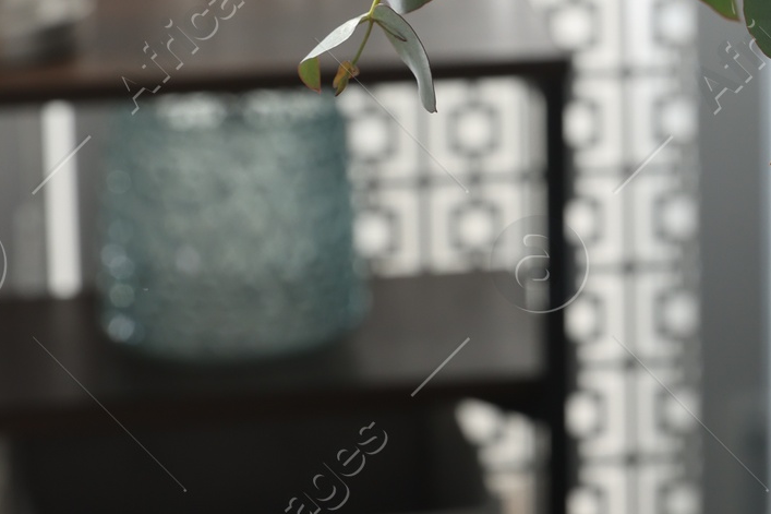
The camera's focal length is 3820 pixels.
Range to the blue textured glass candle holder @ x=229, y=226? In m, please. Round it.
Somewhere near 2.38 m.

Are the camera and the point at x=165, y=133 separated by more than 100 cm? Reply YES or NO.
YES.

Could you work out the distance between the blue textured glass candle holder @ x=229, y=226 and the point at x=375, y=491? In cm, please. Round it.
roughly 29 cm

